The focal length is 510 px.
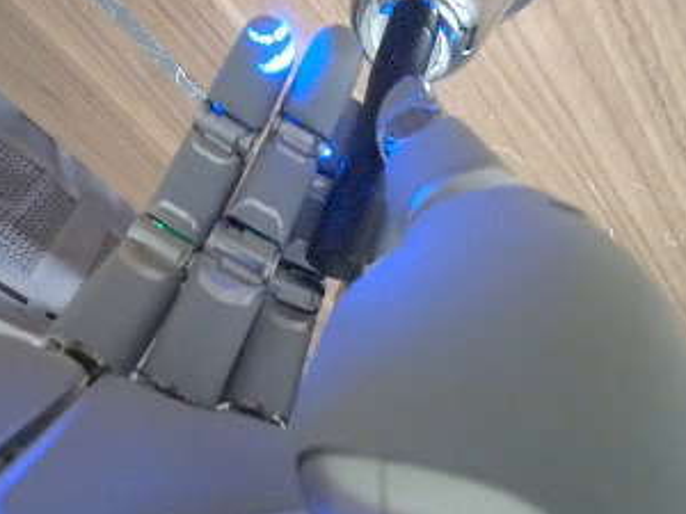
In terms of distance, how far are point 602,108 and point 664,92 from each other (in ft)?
0.069

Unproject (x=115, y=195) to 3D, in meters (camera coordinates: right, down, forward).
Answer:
(-0.251, -0.062, 0.538)

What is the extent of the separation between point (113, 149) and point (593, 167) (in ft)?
1.282

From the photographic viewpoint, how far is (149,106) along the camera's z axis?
37.0cm

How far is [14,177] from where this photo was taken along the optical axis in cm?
46.2

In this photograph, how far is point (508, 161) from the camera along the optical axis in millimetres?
261

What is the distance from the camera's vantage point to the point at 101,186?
1.740 ft

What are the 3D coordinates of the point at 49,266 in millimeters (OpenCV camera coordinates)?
(-279, 8, 455)

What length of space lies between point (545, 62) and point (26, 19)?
347 millimetres

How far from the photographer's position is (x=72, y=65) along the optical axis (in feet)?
1.217

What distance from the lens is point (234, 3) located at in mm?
258

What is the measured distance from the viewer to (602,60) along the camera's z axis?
0.670 feet

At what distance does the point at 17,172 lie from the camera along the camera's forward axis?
1.527 feet

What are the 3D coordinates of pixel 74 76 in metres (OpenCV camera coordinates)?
(-0.209, -0.129, 0.383)

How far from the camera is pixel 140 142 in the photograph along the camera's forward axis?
0.422m
